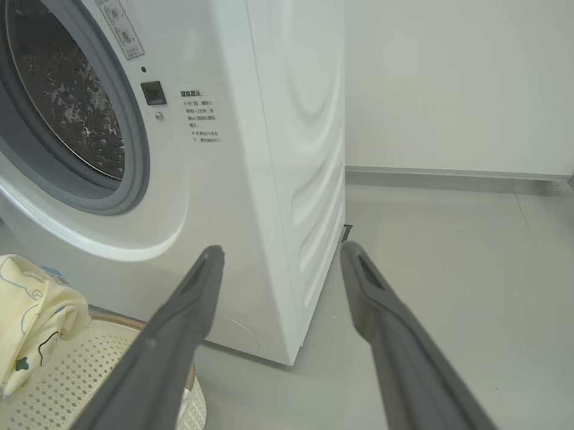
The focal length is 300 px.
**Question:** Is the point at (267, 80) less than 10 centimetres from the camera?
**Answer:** No.

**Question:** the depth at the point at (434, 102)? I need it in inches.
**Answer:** 30.7 inches from the camera.

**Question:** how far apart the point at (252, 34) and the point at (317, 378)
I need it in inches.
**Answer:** They're about 20.2 inches apart.

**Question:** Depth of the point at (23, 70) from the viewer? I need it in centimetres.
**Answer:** That's 44.6 centimetres.

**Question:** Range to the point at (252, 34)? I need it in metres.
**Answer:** 0.255 metres, roughly.

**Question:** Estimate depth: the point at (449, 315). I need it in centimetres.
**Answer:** It's about 58.0 centimetres away.

